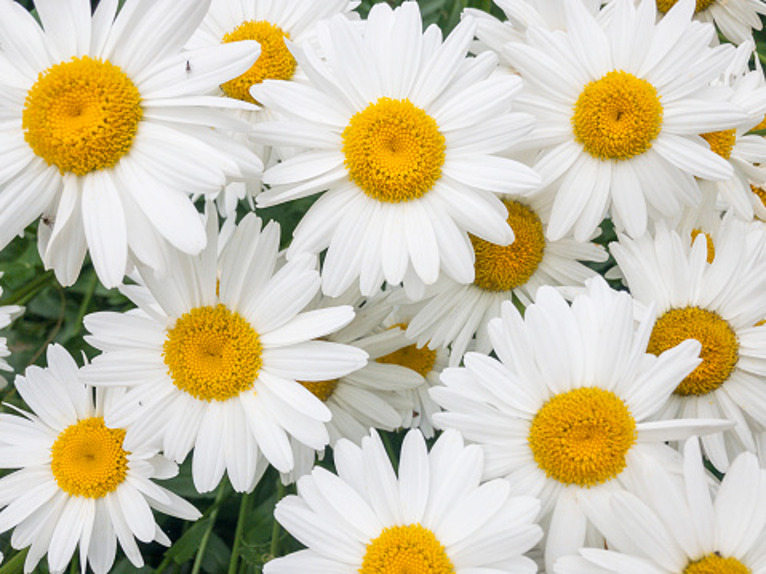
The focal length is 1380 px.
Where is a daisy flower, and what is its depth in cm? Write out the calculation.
Position in the image: (224, 357)
Edge pixels: (163, 450), (298, 258)
Size in the image = √((298 - 163)² + (450 - 258)²) = 235 px
Actual size ≈ 5.6 cm
Distance = focal length × actual size / size in the image = 1380 × 5.6 / 235 = 32.9 cm
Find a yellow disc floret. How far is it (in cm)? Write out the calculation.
Position in the image: (82, 115)
Edge pixels: (29, 144), (135, 87)
Size in the image = √((135 - 29)² + (144 - 87)²) = 120 px
Actual size ≈ 2.6 cm
Distance = focal length × actual size / size in the image = 1380 × 2.6 / 120 = 29.9 cm
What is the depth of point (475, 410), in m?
0.322
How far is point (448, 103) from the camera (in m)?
0.326
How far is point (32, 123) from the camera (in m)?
0.303
